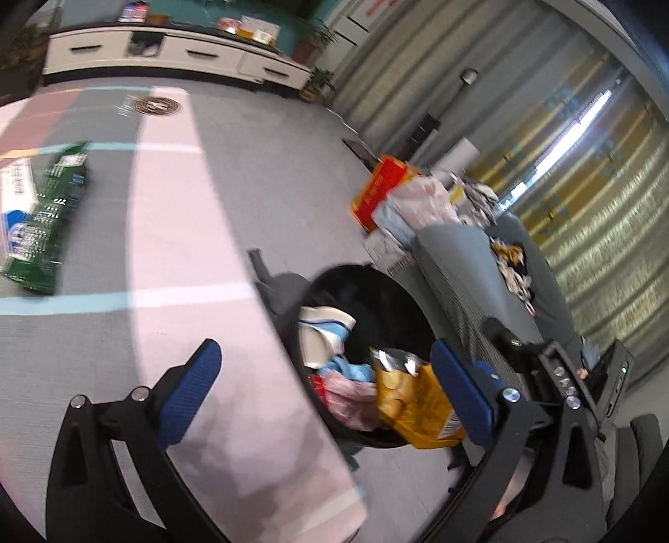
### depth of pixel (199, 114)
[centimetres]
About 106.2 centimetres

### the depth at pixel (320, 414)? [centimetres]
About 18.9 centimetres

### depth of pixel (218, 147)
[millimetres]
About 995 millimetres

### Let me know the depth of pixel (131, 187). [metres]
About 0.200 metres

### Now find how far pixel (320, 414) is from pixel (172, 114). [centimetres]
About 44.8 centimetres

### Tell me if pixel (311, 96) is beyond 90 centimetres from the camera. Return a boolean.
True

